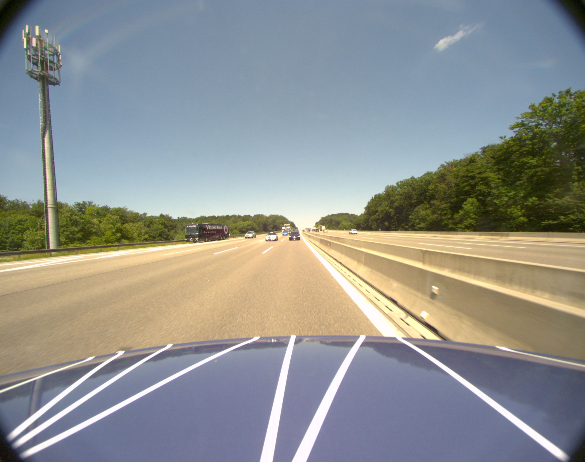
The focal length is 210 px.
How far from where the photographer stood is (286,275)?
7.71 metres

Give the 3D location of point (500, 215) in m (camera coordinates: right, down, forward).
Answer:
(48.02, -4.04, 47.67)

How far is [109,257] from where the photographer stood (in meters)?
15.3

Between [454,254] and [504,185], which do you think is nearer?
[454,254]

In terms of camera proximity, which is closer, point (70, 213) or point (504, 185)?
point (504, 185)

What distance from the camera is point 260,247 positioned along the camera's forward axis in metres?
20.4

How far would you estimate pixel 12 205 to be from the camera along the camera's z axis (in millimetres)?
70748

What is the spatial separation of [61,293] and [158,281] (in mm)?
2372

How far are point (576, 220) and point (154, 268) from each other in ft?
190

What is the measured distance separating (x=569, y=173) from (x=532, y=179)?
24.4 feet

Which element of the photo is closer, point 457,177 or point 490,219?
point 490,219

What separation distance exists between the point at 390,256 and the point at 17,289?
13.1 metres

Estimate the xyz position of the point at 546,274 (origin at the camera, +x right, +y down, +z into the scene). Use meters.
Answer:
(8.42, 1.37, 6.84)

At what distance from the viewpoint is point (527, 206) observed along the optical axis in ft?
150

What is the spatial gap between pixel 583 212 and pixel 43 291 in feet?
191

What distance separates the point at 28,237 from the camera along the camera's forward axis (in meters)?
39.6

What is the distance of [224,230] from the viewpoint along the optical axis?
44.7 m

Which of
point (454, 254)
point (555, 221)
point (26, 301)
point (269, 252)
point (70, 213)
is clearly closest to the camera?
point (26, 301)

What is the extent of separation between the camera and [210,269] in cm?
935

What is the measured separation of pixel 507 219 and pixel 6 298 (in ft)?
221

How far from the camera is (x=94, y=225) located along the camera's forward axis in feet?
174

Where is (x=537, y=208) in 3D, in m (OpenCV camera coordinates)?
(47.09, -4.76, 39.62)

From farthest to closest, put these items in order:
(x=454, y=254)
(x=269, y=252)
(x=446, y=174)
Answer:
(x=446, y=174), (x=269, y=252), (x=454, y=254)
